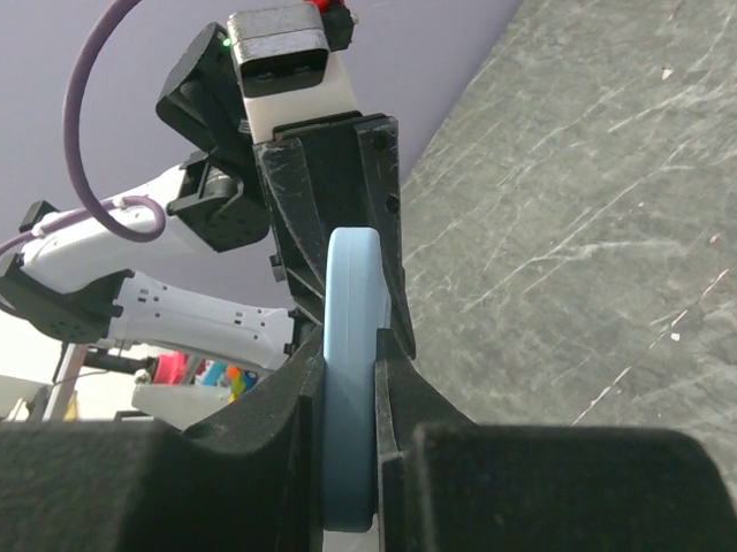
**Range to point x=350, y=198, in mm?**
about 267mm

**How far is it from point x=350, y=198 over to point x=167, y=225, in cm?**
about 19.5cm

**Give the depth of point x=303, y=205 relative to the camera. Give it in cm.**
about 25.7cm

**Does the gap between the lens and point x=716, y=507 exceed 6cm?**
no

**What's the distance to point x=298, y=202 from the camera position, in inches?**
about 10.1in

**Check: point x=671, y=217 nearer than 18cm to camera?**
no

